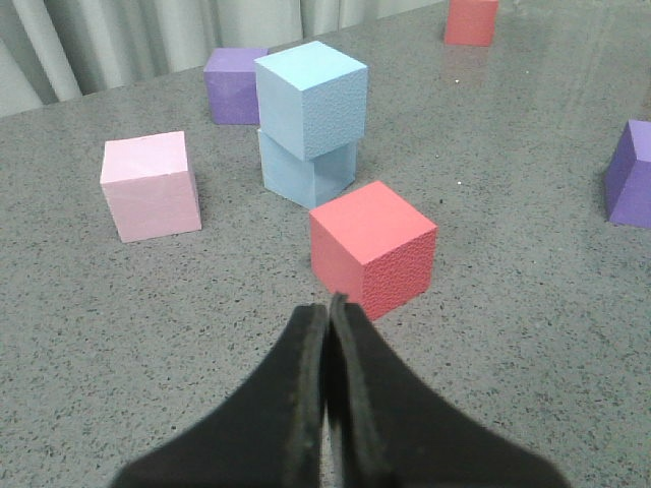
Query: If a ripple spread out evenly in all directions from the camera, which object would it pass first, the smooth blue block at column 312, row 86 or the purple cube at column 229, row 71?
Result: the smooth blue block
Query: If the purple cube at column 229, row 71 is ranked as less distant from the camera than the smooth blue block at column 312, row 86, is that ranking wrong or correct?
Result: wrong
